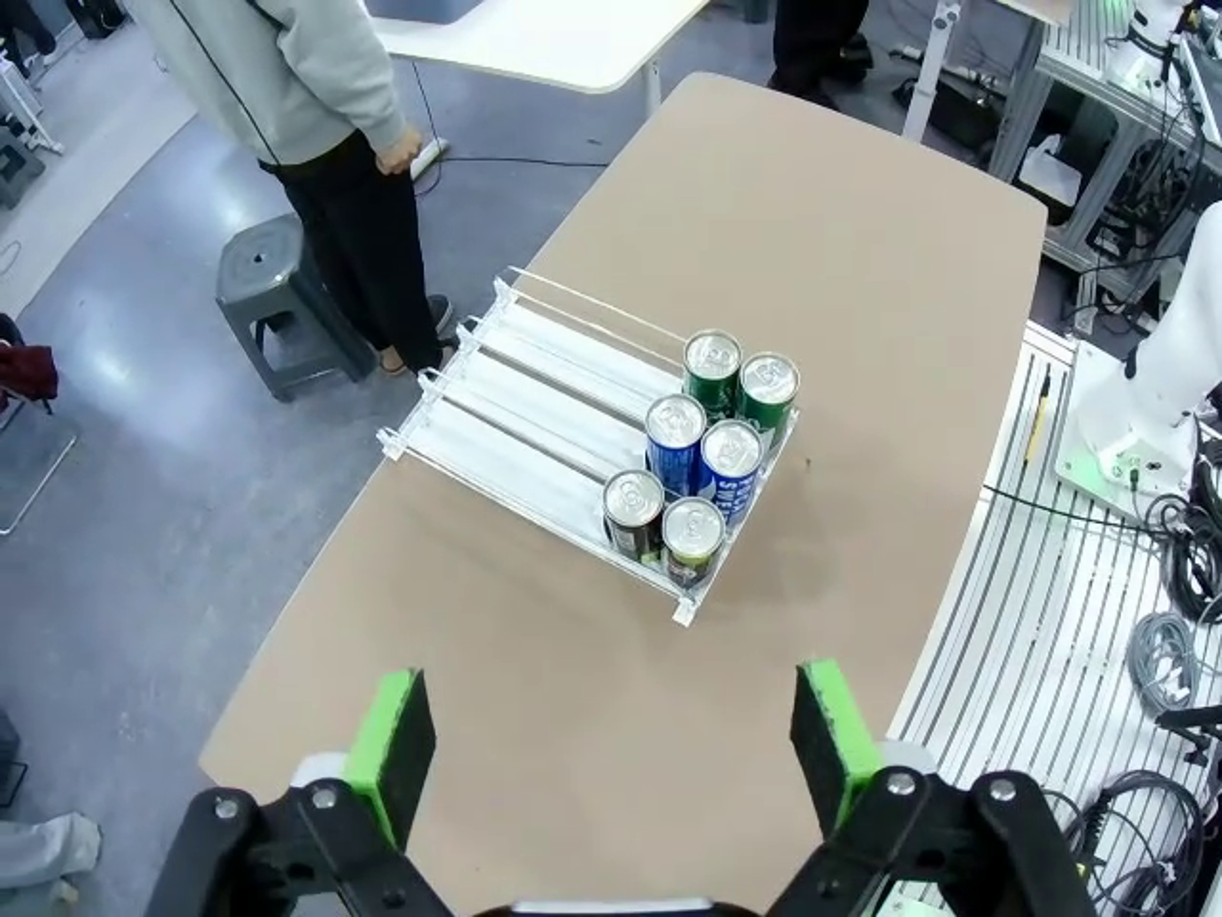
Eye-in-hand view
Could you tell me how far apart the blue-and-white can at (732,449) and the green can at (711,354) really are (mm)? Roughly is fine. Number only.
94
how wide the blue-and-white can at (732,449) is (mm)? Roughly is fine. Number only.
45
